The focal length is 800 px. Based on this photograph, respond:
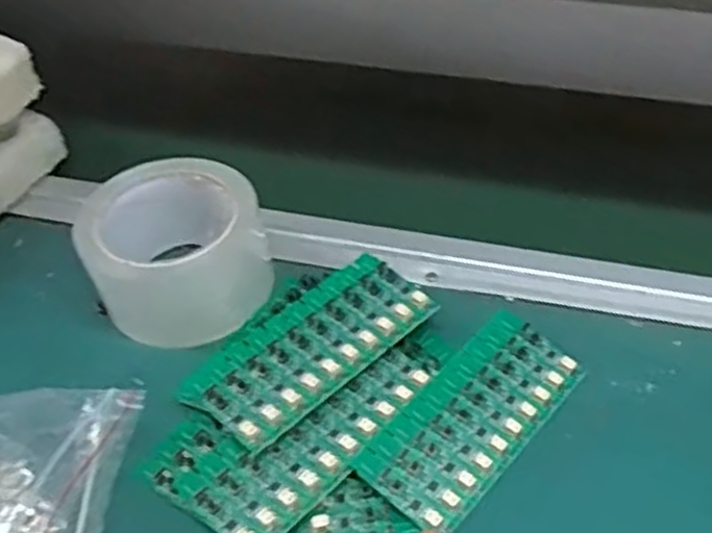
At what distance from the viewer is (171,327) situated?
0.508 meters

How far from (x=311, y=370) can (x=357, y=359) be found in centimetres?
2.6

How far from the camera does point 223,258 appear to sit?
19.74 inches

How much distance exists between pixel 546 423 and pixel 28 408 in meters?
0.268

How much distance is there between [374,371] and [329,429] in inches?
1.67

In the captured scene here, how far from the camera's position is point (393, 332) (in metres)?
0.461

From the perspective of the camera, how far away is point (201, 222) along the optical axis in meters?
0.534

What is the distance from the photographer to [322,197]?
74.1 cm

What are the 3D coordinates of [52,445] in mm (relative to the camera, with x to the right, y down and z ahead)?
(-143, 87, 397)

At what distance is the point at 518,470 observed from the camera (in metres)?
0.413

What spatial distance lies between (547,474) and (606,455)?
1.39 inches

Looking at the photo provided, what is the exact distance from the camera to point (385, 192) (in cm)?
76.0

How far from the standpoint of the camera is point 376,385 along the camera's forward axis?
0.447 meters

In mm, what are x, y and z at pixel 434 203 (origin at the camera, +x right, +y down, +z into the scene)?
(79, -60, 780)

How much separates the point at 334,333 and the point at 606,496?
0.175 m

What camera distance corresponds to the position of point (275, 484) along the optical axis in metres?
0.413

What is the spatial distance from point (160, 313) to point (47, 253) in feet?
0.393

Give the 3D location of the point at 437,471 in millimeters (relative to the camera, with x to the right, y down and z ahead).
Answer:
(44, 107, 409)
